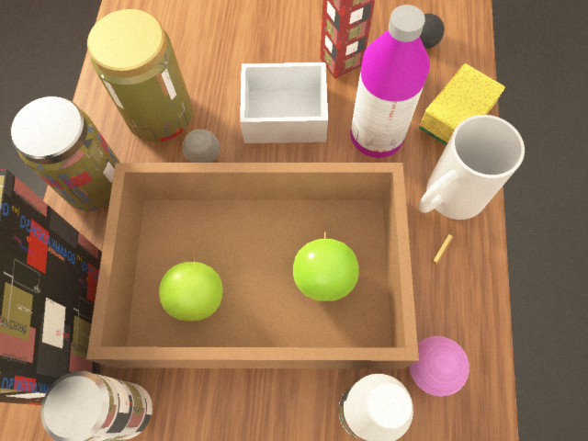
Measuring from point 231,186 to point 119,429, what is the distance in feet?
0.862

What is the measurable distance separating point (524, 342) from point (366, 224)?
991 mm

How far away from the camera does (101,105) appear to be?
2.159 ft

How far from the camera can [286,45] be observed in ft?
2.261

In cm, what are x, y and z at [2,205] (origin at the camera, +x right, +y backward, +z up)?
(-21.3, -37.8, 1.1)

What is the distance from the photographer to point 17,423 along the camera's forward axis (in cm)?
52.0

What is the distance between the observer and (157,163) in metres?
0.542

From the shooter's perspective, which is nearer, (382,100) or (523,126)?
(382,100)

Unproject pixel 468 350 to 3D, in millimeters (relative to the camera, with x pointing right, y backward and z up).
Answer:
(182, -541, -136)

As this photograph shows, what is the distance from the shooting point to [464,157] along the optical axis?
59.6cm

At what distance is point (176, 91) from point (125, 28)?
8.3 cm

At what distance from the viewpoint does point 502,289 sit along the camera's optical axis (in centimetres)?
56.4

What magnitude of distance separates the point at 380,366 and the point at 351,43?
1.220 ft

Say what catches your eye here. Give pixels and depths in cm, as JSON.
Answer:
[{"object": "tray", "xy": [284, 100], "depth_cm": 65.4}, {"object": "ball", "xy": [200, 146], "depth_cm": 58.8}, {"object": "jar", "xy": [141, 73], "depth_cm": 52.0}]

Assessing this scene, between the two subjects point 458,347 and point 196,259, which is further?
point 196,259

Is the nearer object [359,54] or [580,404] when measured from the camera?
[359,54]

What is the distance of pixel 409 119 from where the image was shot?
56.8 cm

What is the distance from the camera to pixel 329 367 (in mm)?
529
